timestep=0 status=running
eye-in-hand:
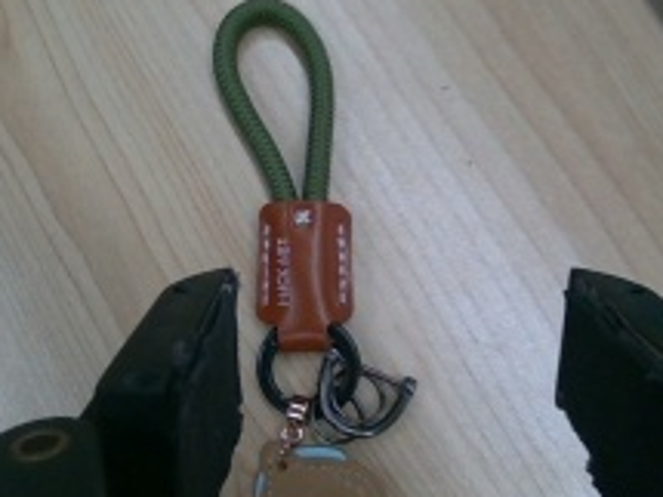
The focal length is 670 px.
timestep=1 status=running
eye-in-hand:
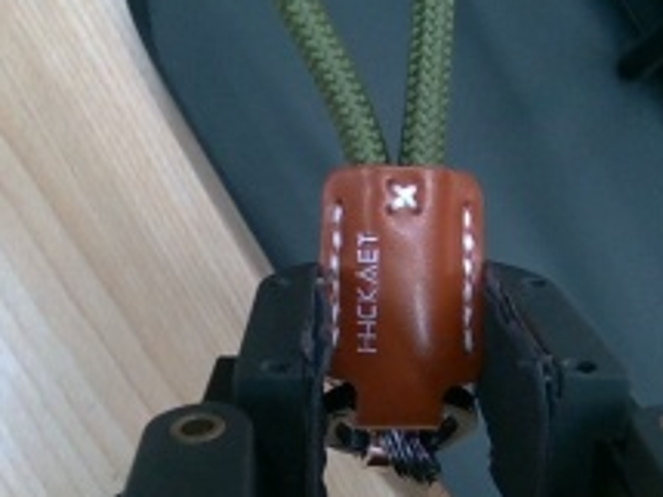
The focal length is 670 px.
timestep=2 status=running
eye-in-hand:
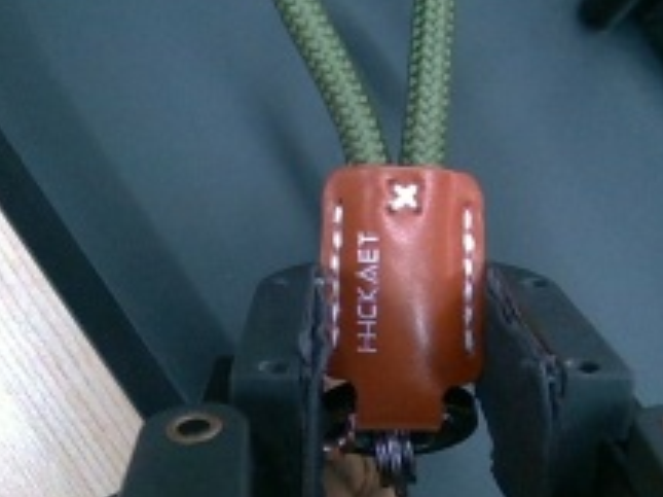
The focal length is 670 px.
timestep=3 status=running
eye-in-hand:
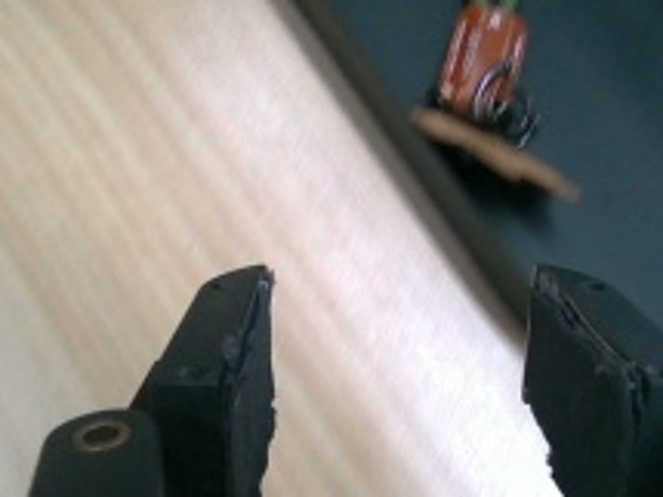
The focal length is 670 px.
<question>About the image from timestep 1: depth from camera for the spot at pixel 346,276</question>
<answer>The spot at pixel 346,276 is at a depth of 9 cm.</answer>
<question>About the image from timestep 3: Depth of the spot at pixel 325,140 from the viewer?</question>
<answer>The spot at pixel 325,140 lies at roughly 23 cm from the camera.</answer>
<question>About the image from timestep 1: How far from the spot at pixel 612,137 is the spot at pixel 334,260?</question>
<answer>In the real scene, the spot at pixel 334,260 and the spot at pixel 612,137 are separated by 17 cm, point to point.</answer>
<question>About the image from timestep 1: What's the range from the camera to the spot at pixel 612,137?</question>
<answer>Along the camera's viewing axis, the spot at pixel 612,137 is 23 cm out.</answer>
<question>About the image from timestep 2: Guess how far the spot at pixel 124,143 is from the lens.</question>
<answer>Relative to the camera, the spot at pixel 124,143 sits at a depth of 17 cm.</answer>
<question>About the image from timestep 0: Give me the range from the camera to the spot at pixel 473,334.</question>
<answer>The spot at pixel 473,334 lies at roughly 18 cm from the camera.</answer>
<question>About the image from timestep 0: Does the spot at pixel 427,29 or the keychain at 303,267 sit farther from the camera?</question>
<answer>Seen from the camera, of the spot at pixel 427,29 and the keychain at 303,267 the further one is the spot at pixel 427,29.</answer>
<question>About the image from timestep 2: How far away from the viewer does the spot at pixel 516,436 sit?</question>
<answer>The estimated depth of the spot at pixel 516,436 from the camera is 8 cm.</answer>
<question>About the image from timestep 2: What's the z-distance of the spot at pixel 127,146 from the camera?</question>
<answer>Along the camera's viewing axis, the spot at pixel 127,146 is 17 cm out.</answer>
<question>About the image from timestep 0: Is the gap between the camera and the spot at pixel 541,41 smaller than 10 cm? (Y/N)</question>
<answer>N</answer>
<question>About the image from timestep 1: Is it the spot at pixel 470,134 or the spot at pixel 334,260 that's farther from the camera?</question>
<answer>Depth comparison of the spot at pixel 470,134 and the spot at pixel 334,260: the farther is the spot at pixel 470,134.</answer>
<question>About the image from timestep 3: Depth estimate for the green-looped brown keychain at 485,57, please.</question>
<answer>The camera sees the green-looped brown keychain at 485,57 at a depth of 23 cm.</answer>
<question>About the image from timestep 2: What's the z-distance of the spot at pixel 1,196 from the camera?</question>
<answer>In camera coordinates, the spot at pixel 1,196 has a depth of 17 cm.</answer>
